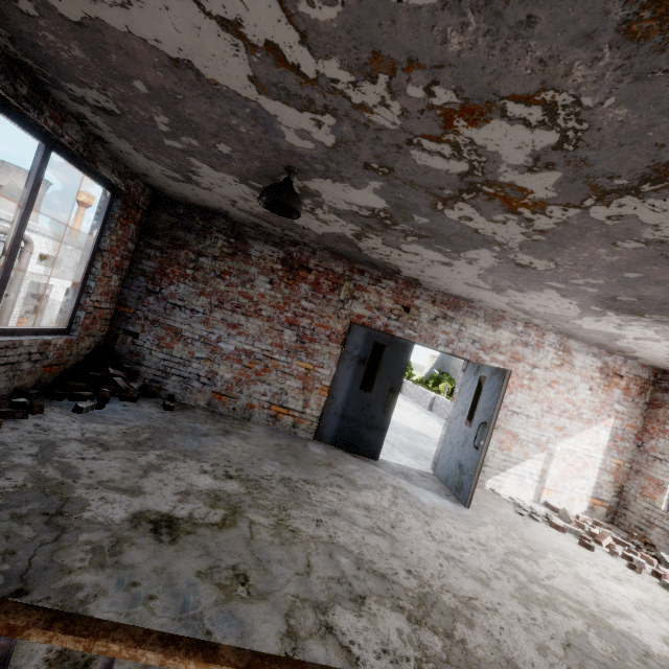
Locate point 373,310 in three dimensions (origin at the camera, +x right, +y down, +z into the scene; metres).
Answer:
(0.70, -0.42, 5.99)

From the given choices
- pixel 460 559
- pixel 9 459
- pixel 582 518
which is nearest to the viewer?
pixel 9 459

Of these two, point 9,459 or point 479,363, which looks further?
point 479,363

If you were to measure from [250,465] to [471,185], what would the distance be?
3.78 meters

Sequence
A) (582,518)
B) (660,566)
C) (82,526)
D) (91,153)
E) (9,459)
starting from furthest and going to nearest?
(582,518), (660,566), (91,153), (9,459), (82,526)

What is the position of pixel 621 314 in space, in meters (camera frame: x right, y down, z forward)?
(3.61, -0.26, 4.21)

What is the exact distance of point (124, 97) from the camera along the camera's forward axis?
112 inches

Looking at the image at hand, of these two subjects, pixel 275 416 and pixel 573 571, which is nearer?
pixel 573 571

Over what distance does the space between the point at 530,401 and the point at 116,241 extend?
24.9 feet

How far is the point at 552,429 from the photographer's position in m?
6.42

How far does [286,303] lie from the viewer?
582 cm

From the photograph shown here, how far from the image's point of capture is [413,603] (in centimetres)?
264

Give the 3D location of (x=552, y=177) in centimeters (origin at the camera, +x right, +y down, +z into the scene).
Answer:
(139, -100, 213)

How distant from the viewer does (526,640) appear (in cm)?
263

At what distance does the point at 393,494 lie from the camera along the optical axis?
462 cm

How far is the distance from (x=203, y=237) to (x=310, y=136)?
372 cm

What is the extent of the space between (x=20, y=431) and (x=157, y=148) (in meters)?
3.23

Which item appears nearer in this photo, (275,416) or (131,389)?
(131,389)

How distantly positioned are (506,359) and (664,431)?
3215mm

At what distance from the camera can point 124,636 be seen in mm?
939

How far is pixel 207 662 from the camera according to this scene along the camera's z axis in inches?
37.0

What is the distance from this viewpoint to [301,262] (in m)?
5.83

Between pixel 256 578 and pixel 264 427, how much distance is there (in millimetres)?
3433
